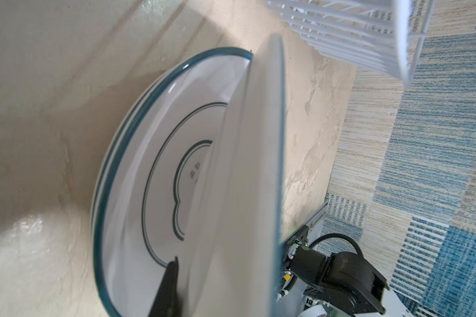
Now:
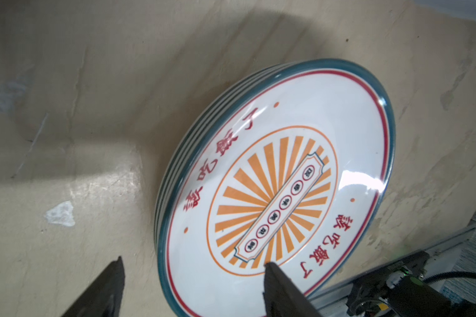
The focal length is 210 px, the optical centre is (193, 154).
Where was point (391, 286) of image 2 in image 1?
[291, 257]
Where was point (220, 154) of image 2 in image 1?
moved
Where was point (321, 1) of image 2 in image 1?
[232, 14]
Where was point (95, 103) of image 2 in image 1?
out of view
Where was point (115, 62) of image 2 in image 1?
[29, 23]
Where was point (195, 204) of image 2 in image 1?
moved
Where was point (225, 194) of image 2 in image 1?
moved
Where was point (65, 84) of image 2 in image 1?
out of view
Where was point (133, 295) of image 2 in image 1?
out of view
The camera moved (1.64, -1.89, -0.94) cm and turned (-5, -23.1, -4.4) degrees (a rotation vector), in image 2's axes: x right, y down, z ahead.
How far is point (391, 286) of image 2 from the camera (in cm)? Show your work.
In image 1: (291, 257)
Lens distortion: small, but non-square pixels can throw off triangulation
Depth by eye ≈ 35.0 cm
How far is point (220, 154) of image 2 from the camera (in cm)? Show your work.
In image 1: it moved, so can't triangulate
Depth by eye ≈ 12.1 cm
